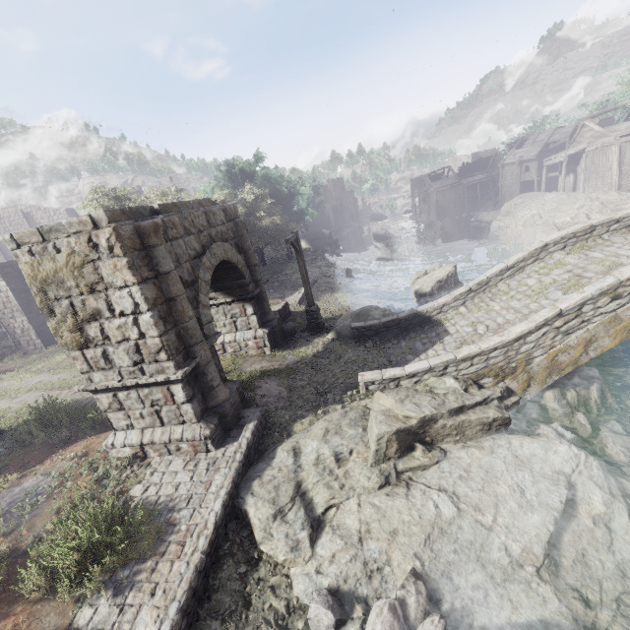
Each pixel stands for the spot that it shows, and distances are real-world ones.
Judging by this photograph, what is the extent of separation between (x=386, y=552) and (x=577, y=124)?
5858cm

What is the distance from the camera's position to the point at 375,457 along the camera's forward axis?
732 centimetres

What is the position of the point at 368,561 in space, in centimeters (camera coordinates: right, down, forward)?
(98, 451, 576)

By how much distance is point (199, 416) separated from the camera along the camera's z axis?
316 inches

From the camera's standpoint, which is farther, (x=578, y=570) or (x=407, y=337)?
(x=407, y=337)

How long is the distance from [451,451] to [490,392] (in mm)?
2124

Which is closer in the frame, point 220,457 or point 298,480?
point 298,480

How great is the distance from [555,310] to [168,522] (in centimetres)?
1040

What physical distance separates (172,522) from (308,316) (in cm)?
999

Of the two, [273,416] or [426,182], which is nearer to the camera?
[273,416]

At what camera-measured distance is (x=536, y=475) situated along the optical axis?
689 centimetres

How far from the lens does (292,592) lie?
5.49 metres

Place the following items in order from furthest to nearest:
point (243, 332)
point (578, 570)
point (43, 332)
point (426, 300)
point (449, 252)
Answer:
point (449, 252) > point (43, 332) > point (426, 300) > point (243, 332) > point (578, 570)

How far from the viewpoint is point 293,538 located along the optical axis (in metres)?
6.05

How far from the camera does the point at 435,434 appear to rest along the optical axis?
7.90m

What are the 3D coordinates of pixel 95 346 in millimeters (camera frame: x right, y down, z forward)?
(-5169, 755, 7434)

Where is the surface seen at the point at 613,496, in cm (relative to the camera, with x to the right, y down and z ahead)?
(637, 387, 672)

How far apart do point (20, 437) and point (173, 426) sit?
613cm

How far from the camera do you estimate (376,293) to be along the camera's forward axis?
24.0 meters

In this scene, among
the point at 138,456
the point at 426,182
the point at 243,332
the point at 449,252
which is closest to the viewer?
the point at 138,456

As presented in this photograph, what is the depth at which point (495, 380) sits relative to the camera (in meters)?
9.13

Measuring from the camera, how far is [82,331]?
7305mm

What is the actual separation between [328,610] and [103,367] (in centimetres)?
688
